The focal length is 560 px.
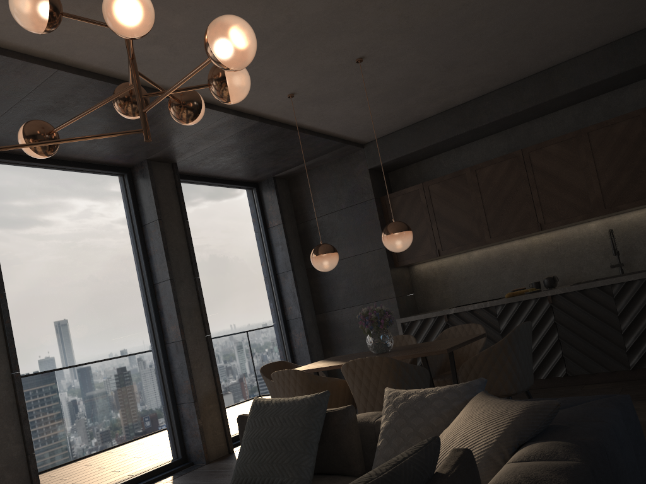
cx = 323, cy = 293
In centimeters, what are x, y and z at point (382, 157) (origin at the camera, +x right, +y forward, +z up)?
(69, 646, 157)

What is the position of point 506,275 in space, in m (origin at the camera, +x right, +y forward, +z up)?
(2.06, 6.24, 0.19)

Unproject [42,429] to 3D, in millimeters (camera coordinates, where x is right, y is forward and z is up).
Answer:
(-2232, 4434, -1087)

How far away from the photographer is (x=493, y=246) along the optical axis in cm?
630

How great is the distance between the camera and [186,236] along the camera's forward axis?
18.6 ft

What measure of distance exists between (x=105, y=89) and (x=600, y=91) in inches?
179

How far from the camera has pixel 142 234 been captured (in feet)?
18.1

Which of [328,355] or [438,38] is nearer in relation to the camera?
[438,38]

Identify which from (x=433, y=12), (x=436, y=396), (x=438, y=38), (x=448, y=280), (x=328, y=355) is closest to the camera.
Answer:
(x=436, y=396)

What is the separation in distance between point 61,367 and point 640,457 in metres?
4.24

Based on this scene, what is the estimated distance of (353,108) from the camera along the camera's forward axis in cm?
537

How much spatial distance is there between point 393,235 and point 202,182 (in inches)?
120

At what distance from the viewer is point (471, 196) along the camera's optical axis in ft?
19.8

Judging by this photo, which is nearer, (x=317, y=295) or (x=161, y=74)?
(x=161, y=74)

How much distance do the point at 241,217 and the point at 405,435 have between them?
192 inches

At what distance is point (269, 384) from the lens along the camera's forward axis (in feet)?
15.8

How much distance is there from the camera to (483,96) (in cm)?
574

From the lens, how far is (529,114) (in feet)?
18.8

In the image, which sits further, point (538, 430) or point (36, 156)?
point (36, 156)

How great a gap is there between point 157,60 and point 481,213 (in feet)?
12.1

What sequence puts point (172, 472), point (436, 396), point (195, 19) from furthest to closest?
point (172, 472) → point (195, 19) → point (436, 396)

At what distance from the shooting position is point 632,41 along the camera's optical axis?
496 centimetres

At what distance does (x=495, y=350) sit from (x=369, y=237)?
10.7ft
